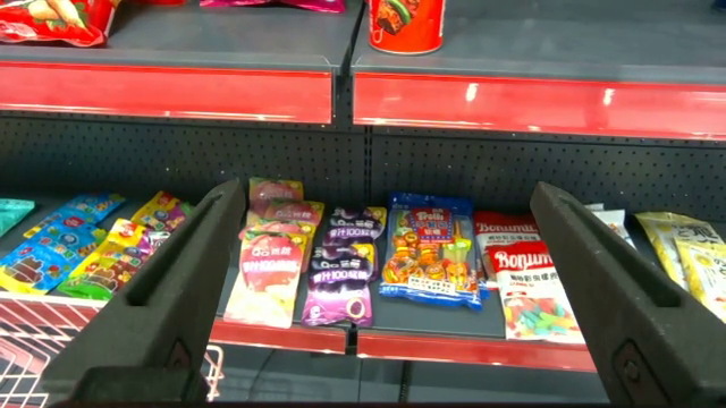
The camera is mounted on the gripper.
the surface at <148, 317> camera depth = 7.4 centimeters
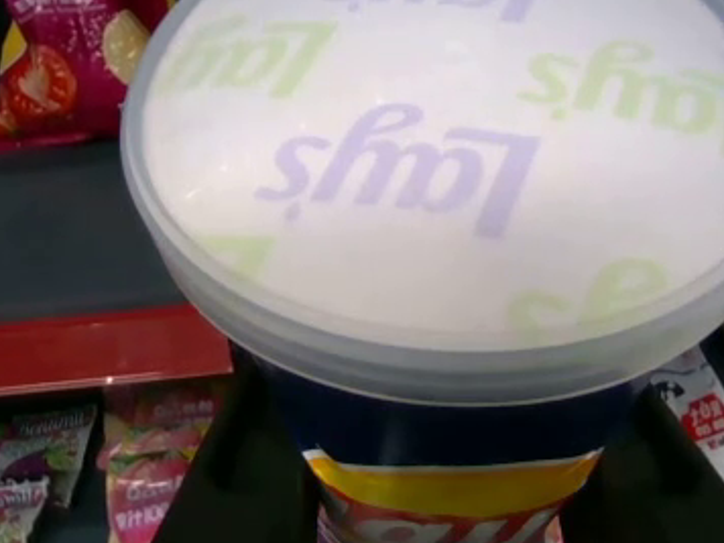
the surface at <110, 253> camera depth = 37.6 centimeters
